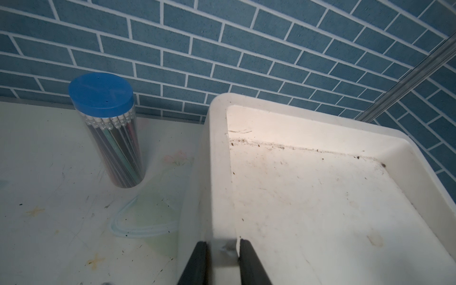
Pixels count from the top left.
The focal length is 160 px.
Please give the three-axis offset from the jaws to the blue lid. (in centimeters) left by 15.1 / up by 6.0 / forward by 14.6
